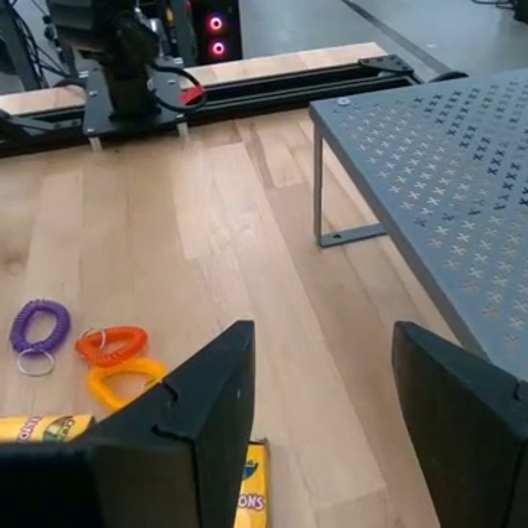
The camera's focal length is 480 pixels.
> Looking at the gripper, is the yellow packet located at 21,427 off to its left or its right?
left
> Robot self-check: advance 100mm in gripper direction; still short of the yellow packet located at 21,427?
yes
